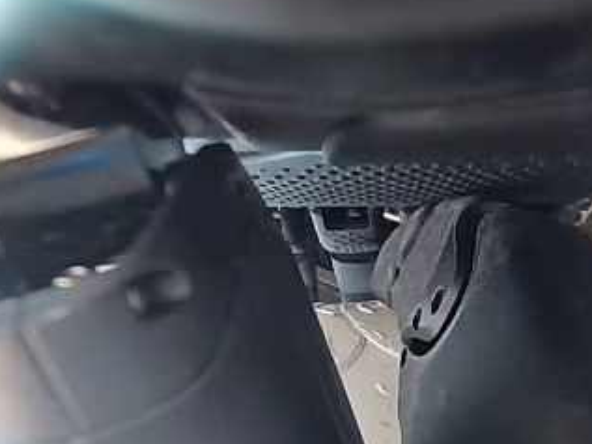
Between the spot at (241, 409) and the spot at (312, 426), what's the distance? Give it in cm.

Roughly 1.1 cm

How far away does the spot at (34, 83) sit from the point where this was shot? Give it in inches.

Roughly 2.3 in

